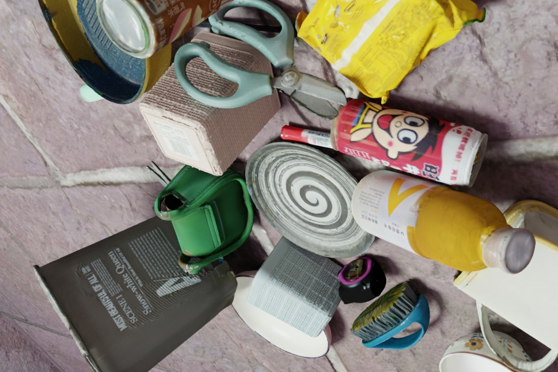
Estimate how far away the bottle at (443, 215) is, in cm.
47.9
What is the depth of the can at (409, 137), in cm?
48.2
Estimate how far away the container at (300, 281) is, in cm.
71.8
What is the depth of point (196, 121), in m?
0.490
